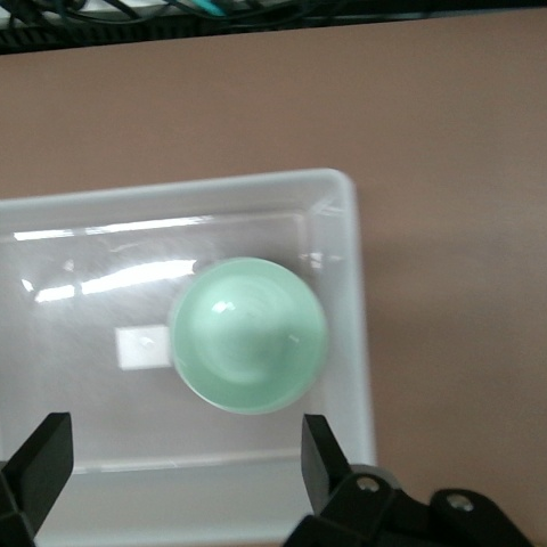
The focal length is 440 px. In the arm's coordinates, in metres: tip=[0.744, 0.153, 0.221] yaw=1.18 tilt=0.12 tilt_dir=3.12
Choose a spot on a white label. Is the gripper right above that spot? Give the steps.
White label: pixel (144, 347)
Going straight down, the gripper lands at: (215, 355)
Error right in the image ≈ -0.063 m
Error up in the image ≈ 0.009 m
Image right, in the arm's axes = (cos(yaw), sin(yaw)) = (cos(1.18), sin(1.18)) = (0.381, 0.925)
Image up, in the arm's axes = (-sin(yaw), cos(yaw)) = (-0.925, 0.381)
Move = error right · image right + error up · image up = -0.063 · (0.381, 0.925) + 0.009 · (-0.925, 0.381) = (-0.032, -0.055) m
New position = tip + move = (0.744, 0.153) + (-0.032, -0.055) = (0.712, 0.098) m
Distance to move = √((-0.032)² + (-0.055)²) = 0.064 m
Lined up (within 0.02 m)? 0.064 ≥ 0.02, so no
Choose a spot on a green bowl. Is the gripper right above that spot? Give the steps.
Green bowl: pixel (247, 324)
Going straight down, the gripper lands at: (215, 355)
Error right in the image ≈ 0.029 m
Error up in the image ≈ 0.027 m
Image right, in the arm's axes = (cos(yaw), sin(yaw)) = (cos(1.18), sin(1.18)) = (0.381, 0.925)
Image up, in the arm's axes = (-sin(yaw), cos(yaw)) = (-0.925, 0.381)
Move = error right · image right + error up · image up = 0.029 · (0.381, 0.925) + 0.027 · (-0.925, 0.381) = (-0.014, 0.037) m
New position = tip + move = (0.744, 0.153) + (-0.014, 0.037) = (0.730, 0.190) m
Distance to move = √((-0.014)² + 0.037²) = 0.040 m
Lined up (within 0.02 m)? 0.040 ≥ 0.02, so no
